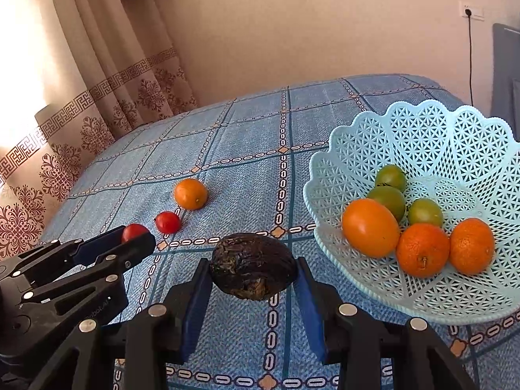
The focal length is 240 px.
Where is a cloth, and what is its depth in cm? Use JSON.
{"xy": [216, 139], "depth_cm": 38.6}
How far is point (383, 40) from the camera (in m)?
0.814
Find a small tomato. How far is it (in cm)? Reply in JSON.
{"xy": [167, 222], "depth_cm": 25.3}
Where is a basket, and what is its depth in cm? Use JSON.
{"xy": [452, 139], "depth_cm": 17.8}
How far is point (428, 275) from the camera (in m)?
0.123
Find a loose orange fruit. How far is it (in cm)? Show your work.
Position in the image: (191, 193)
Opposite edges: (173, 194), (208, 194)
Apparent span = 208 - 173 = 35 px
True span ≈ 4.1 cm
Distance = focal length * true span / apparent span = 240 * 4.1 / 35 = 28.1 cm
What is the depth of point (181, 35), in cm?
94.3
